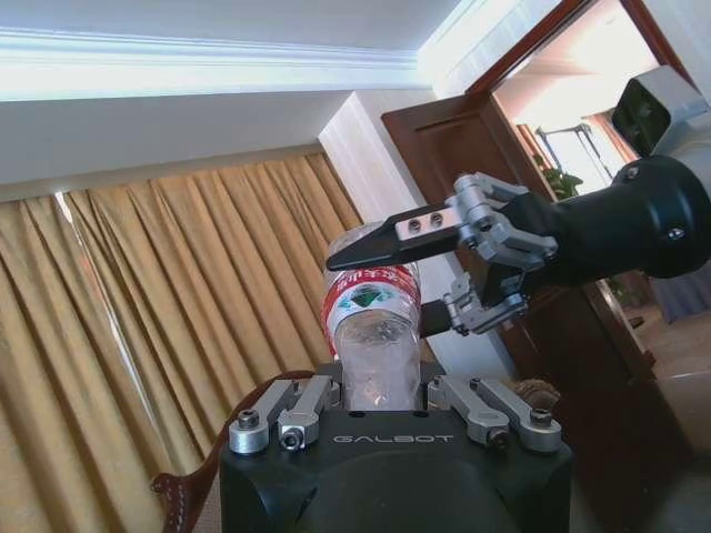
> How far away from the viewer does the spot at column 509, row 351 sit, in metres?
Seen from the camera, the spot at column 509, row 351 lies at a depth of 2.108 metres.
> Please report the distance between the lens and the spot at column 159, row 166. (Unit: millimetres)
The distance from the camera to the spot at column 159, row 166 is 2363 millimetres.
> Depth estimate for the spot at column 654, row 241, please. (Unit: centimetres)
The distance from the camera to the spot at column 654, row 241 is 23.3 centimetres.
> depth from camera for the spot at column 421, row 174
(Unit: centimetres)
The distance between the lens and the spot at column 421, row 174 is 220.5 centimetres.
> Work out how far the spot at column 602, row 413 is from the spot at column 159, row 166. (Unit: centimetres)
In the real scene, the spot at column 602, row 413 and the spot at column 159, row 166 are separated by 235.1 centimetres, point to point.
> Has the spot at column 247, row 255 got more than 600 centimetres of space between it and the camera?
no
